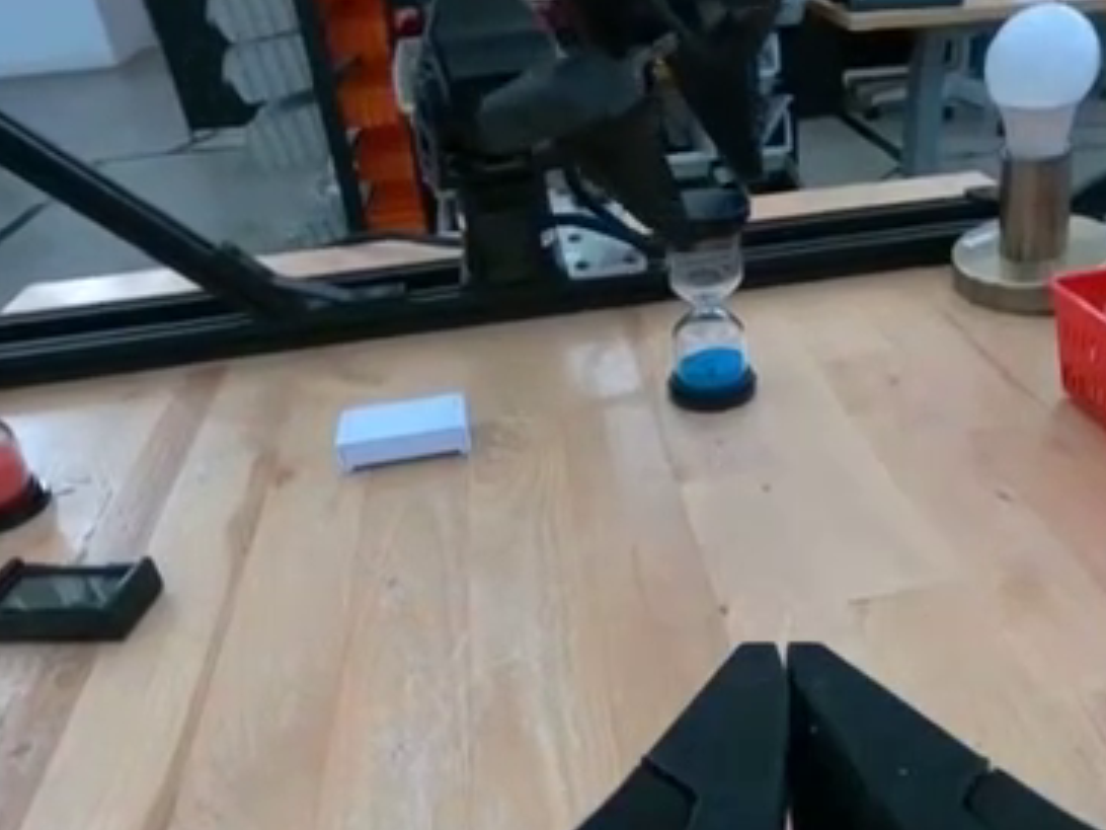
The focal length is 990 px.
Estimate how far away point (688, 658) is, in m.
0.350
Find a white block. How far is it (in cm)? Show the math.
Location: (405, 430)
Opposite edges: (334, 441), (467, 422)
Apparent size = sqrt((467 - 334)**2 + (441 - 422)**2) = 134 px
Physical size ~ 6.3 cm
Distance from the camera = focal length * physical size / apparent size = 990 * 6.3 / 134 = 46.5 cm
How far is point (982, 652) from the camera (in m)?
0.344
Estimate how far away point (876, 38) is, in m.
2.031
